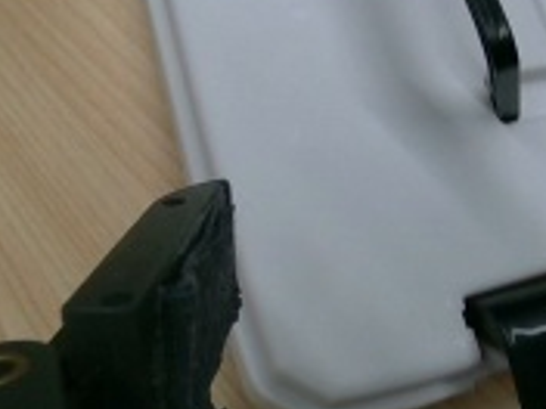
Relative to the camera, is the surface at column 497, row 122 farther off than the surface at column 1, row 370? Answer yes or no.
yes
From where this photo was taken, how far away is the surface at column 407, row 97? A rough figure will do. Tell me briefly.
Approximately 187mm.
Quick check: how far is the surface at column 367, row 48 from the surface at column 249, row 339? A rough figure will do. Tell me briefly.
It's about 87mm.
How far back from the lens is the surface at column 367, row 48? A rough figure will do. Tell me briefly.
Estimated at 191mm.
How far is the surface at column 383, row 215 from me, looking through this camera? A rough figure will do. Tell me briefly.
About 175mm from the camera.
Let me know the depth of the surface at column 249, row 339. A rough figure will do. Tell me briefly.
Roughly 172mm from the viewpoint.
